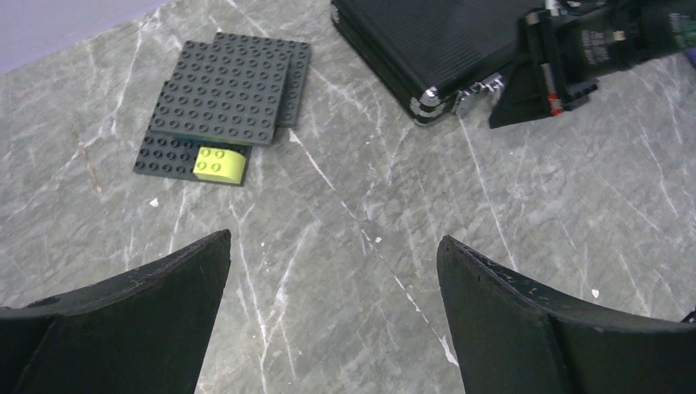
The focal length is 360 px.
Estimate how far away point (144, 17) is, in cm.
49.3
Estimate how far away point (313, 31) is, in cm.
49.3
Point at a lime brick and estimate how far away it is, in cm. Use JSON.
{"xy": [219, 164], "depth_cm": 38.9}
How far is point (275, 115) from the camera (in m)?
0.390
